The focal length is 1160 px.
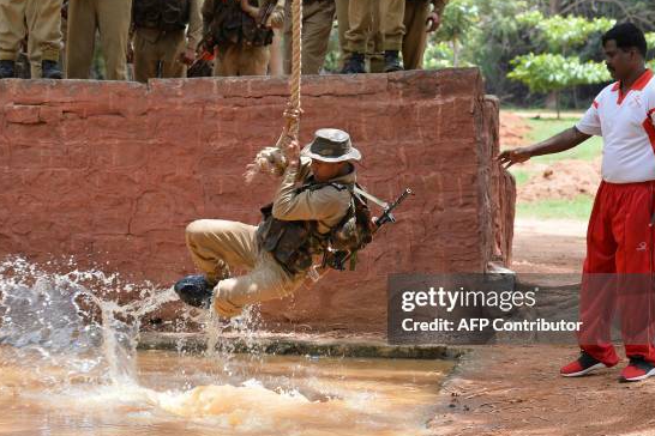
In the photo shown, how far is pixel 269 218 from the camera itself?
277 inches

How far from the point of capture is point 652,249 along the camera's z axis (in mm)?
7126

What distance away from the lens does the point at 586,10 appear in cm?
4136

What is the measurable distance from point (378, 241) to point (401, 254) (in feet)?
0.70

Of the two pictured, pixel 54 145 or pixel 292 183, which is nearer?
pixel 292 183

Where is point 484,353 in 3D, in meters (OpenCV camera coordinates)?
(1.17, 1.02, 8.62)

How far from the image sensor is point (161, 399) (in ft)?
23.6

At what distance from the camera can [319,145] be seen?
6.78 meters

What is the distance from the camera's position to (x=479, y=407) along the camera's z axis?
6851 millimetres

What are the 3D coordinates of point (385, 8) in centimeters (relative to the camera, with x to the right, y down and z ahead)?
(47, -170, 938)

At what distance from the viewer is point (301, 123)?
946 cm

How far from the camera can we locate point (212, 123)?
9.63 meters

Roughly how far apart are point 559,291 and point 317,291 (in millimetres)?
1985

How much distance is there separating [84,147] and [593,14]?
33.9m

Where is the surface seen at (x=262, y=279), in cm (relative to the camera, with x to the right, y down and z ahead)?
(-39, 37, 689)

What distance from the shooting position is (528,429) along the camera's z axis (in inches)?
247

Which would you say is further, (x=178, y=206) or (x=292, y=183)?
(x=178, y=206)

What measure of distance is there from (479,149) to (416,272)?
3.65 feet

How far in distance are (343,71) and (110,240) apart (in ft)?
7.97

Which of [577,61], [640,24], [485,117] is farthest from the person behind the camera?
[640,24]

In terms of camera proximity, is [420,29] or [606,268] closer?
[606,268]

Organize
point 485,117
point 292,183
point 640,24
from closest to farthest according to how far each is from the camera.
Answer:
point 292,183 < point 485,117 < point 640,24

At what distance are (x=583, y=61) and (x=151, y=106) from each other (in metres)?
31.2
